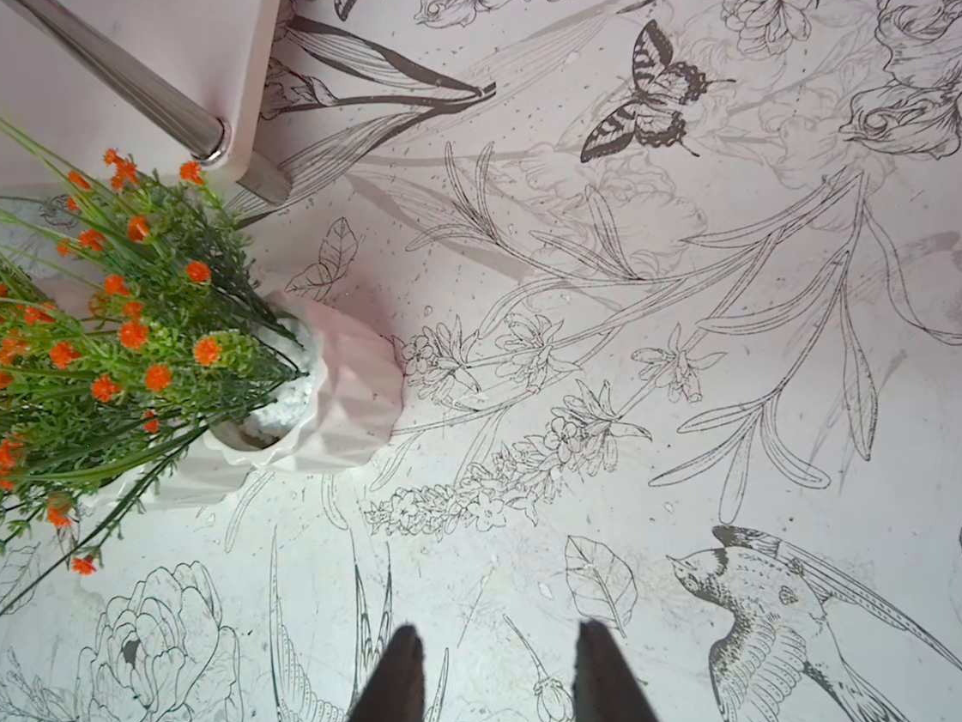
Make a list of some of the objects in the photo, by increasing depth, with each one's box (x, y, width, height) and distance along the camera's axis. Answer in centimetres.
1. white flower pot: [201, 294, 202, 179], 30.3 cm
2. white flower pot: [98, 434, 153, 76], 34.0 cm

